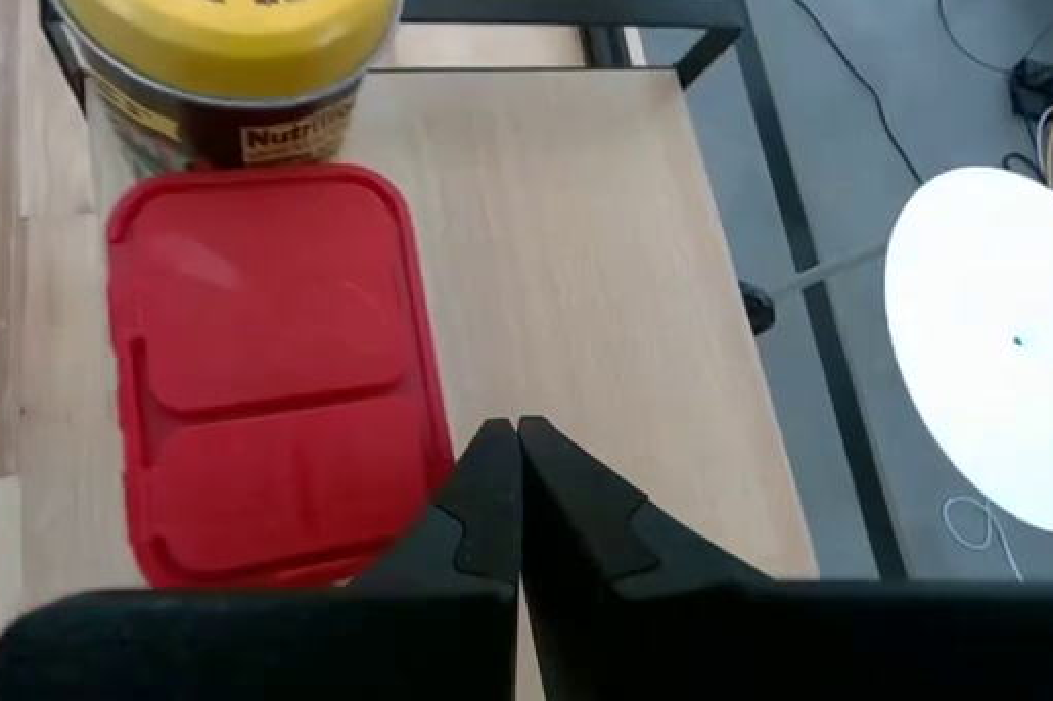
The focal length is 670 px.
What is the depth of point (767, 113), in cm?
160.5
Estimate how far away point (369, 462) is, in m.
0.101
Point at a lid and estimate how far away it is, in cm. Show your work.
Pixel: (285, 422)
Edges: (118, 390), (432, 363)
Size in pixels = sqrt((432 - 118)**2 + (390 - 363)**2) = 315 px
Physical size ~ 4.7 cm
Distance = focal length * physical size / size in pixels = 670 * 4.7 / 315 = 10.0 cm
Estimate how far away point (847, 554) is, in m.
1.401
